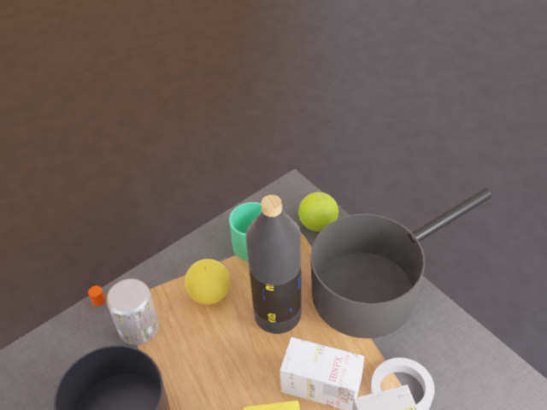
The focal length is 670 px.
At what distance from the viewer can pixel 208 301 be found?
123.2 centimetres

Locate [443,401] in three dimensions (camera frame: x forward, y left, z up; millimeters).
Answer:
(1128, -284, -328)

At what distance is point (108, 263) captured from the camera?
90.13 inches

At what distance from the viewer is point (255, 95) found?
2.85 metres

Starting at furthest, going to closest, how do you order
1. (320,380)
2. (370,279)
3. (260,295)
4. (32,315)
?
(32,315) > (370,279) > (260,295) > (320,380)

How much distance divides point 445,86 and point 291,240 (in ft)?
6.57

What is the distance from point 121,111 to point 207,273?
68.74 inches

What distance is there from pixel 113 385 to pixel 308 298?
38.4cm

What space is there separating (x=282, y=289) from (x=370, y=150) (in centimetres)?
156.9

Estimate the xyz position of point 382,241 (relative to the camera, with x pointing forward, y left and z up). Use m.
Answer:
(1.292, -0.209, -0.070)

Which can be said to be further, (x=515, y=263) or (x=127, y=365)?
(x=515, y=263)

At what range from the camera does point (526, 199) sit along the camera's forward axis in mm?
2414

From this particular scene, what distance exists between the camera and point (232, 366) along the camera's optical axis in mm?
1182

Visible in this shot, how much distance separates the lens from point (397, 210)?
2401 mm

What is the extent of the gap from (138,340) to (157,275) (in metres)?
0.16

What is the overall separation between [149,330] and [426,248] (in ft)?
4.32

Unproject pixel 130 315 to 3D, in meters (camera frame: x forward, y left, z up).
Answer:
(1.139, 0.242, -0.187)

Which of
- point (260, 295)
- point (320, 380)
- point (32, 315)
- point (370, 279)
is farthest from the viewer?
point (32, 315)

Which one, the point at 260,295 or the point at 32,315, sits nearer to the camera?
the point at 260,295

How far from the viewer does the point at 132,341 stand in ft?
3.94

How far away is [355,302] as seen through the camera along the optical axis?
112.5cm

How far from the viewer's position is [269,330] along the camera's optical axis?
1.22 meters
